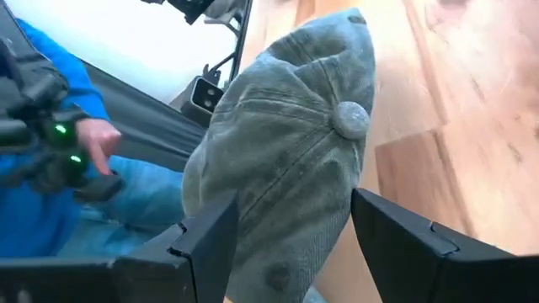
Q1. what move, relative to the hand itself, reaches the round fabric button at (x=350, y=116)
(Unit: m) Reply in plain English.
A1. The move is 0.022 m right, 0.030 m up and 0.015 m forward.

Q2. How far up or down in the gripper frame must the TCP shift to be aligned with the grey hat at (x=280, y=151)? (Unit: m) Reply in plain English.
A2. That's 0.017 m up, gripper frame.

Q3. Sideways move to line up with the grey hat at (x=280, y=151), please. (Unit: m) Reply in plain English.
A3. Just about 0.008 m left.

